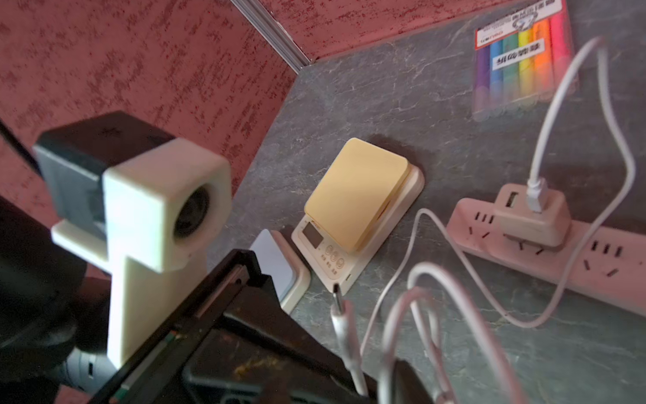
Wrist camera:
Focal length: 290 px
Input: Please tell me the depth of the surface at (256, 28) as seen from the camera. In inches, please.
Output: Approximately 28.2 in
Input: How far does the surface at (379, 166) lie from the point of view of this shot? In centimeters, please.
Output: Approximately 36.5 cm
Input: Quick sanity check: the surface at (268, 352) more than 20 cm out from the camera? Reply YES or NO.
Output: NO
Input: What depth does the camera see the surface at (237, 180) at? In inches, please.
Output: Approximately 29.4 in
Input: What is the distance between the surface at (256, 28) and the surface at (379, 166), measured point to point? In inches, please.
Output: Approximately 21.2 in
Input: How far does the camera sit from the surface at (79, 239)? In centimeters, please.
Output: Approximately 9.9 cm
